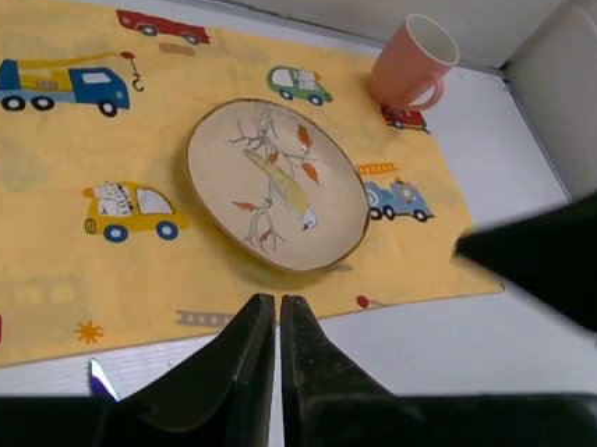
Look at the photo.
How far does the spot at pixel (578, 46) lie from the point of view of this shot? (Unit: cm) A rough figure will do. approximately 91 cm
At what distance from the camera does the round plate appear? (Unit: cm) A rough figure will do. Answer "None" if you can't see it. approximately 55 cm
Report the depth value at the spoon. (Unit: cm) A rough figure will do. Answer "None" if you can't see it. None
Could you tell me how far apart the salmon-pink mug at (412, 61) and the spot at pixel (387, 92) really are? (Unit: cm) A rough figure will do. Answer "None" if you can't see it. approximately 6 cm
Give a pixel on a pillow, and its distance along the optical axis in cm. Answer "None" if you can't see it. None
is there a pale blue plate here no
